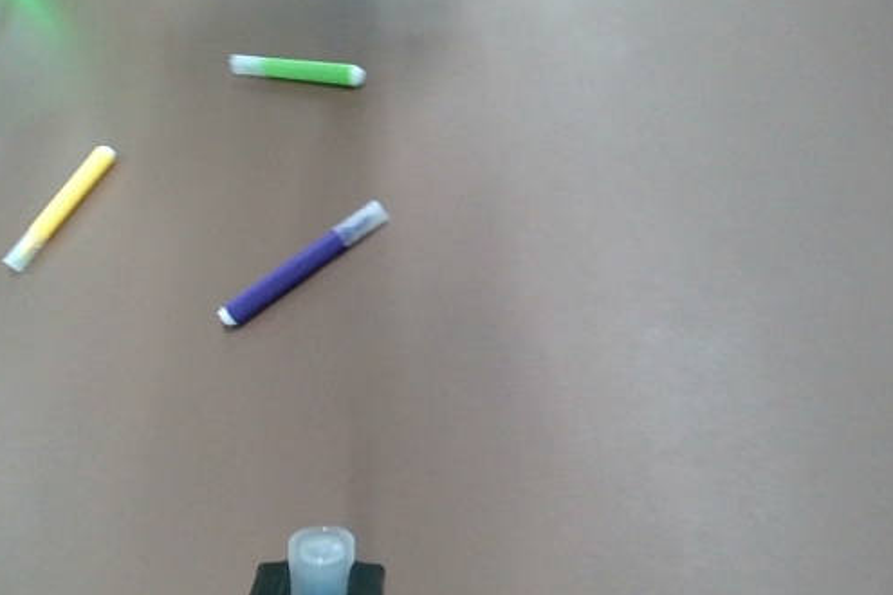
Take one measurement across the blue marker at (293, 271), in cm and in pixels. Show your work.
True size ~ 13.2 cm
Edge pixels: (224, 321), (382, 208)
Apparent size = sqrt((382 - 224)**2 + (321 - 208)**2) = 194 px
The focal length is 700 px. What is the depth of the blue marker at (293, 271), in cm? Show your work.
Depth = focal length * true size / apparent size = 700 * 13.2 / 194 = 47.6 cm
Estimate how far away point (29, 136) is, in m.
0.672
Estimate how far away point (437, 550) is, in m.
0.365
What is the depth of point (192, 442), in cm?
44.5
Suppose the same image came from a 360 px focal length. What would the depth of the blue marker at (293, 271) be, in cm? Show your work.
Depth = focal length * true size / apparent size = 360 * 13.2 / 194 = 24.5 cm
